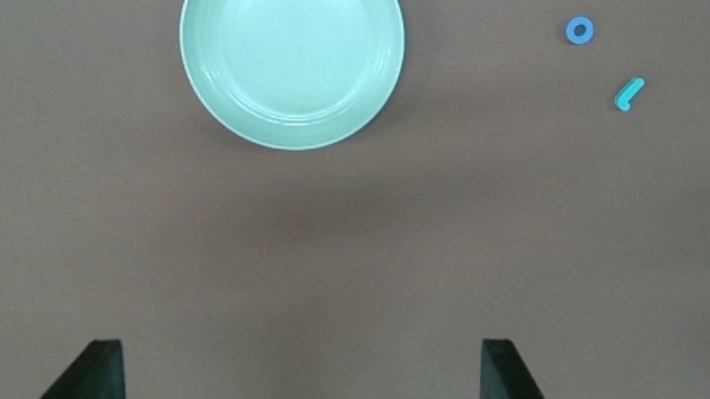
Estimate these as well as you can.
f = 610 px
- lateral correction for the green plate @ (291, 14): Left by 36 millimetres
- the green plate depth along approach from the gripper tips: 394 millimetres
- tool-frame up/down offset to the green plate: Up by 126 millimetres
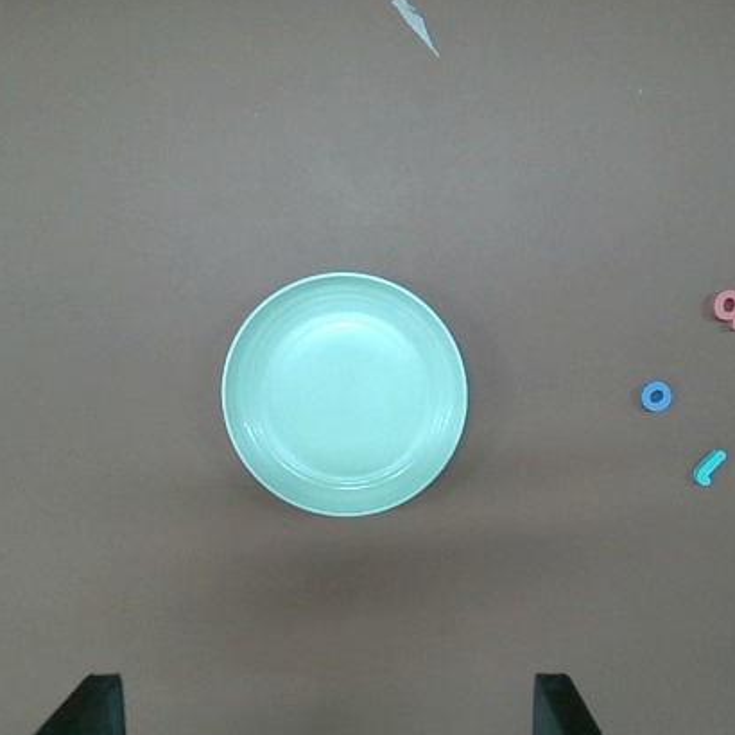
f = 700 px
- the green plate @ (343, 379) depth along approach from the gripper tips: 420 millimetres
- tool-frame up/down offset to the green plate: Up by 66 millimetres
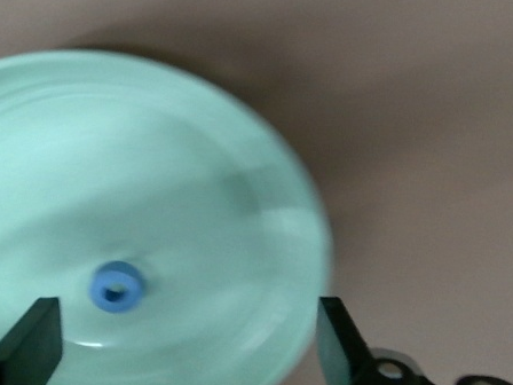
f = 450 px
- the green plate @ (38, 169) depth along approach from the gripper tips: 28 millimetres
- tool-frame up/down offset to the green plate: Up by 48 millimetres
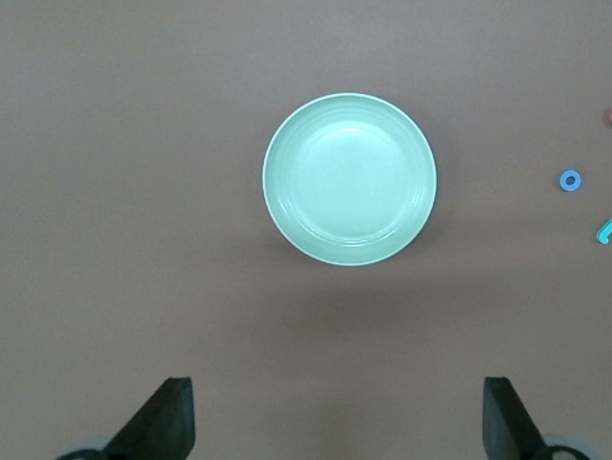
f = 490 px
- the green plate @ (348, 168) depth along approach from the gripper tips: 420 millimetres
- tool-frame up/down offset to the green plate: Up by 66 millimetres
